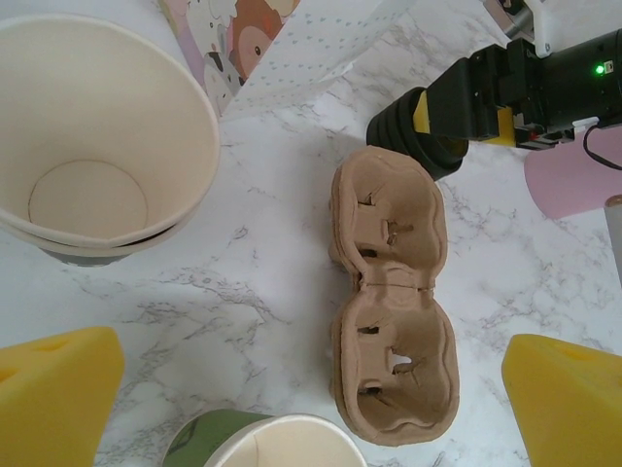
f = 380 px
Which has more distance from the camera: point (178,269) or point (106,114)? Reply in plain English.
Comparing how far point (106,114) and point (178,269) are from the camera, the farther is point (178,269).
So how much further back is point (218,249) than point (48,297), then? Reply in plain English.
From the camera, point (218,249) is more distant than point (48,297) by 6 cm.
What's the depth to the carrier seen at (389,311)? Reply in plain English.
Seen from the camera, the carrier seen at (389,311) lies at a depth of 28 cm.
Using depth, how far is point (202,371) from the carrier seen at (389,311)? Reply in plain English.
In the real scene, point (202,371) and the carrier seen at (389,311) are separated by 14 cm, point to point.
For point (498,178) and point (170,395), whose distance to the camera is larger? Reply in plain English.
When point (498,178) and point (170,395) are compared by camera distance, the farther is point (498,178).
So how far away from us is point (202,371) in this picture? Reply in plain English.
The estimated depth of point (202,371) from the camera is 25 cm.
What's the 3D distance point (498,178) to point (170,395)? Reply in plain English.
The vector from point (498,178) to point (170,395) has a length of 45 cm.
